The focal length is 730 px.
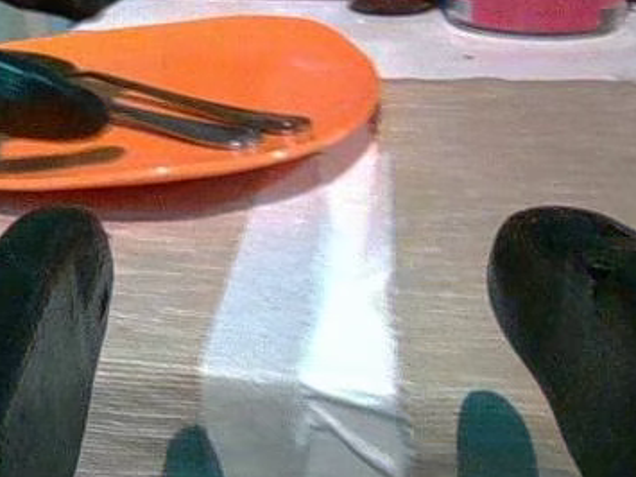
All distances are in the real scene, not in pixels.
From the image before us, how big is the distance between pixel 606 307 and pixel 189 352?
4.49 inches

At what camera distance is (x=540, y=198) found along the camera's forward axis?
247mm

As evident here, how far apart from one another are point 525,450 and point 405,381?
0.094ft

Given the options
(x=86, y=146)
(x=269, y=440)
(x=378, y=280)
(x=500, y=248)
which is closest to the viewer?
(x=500, y=248)

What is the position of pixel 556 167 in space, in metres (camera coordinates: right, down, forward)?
(0.086, -0.026, 0.269)

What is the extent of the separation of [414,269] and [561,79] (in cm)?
20.0

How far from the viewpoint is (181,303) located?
19.1 cm

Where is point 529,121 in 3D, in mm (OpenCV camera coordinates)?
(89, -50, 311)

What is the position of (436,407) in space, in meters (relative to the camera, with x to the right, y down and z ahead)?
(0.025, 0.037, 0.165)

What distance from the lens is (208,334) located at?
180 mm

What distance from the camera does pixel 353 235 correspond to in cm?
22.4

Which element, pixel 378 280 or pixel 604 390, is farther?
pixel 378 280

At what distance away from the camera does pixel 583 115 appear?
0.315 meters

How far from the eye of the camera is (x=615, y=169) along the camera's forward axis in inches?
10.52

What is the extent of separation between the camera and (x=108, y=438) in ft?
0.576

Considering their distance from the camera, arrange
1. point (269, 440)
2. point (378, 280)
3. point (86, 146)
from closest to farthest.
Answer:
point (269, 440)
point (378, 280)
point (86, 146)

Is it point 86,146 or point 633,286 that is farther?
point 86,146

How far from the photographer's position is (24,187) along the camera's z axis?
22.8 cm

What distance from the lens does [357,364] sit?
0.565ft

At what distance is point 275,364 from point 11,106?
0.129 meters

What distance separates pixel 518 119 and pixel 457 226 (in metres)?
0.103

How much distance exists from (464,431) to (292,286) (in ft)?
0.196

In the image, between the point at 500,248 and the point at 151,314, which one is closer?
the point at 500,248
